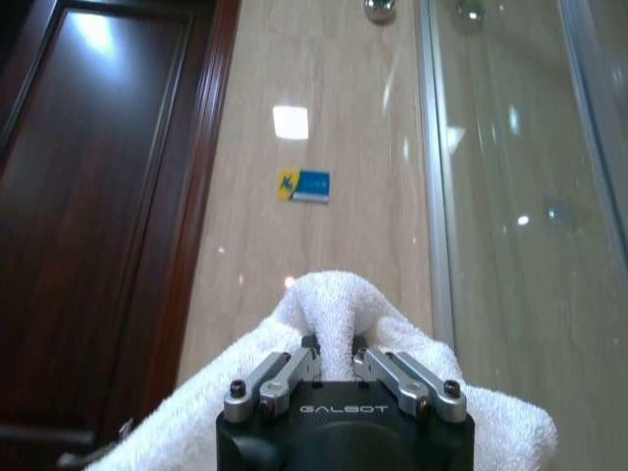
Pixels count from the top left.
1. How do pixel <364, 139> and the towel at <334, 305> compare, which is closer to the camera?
The towel at <334, 305>
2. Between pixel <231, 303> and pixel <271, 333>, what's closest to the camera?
Pixel <271, 333>
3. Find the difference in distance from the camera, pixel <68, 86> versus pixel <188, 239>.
25.4 cm
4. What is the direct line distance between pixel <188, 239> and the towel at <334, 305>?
57.7 cm
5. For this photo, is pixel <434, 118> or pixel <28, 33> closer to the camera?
Pixel <434, 118>
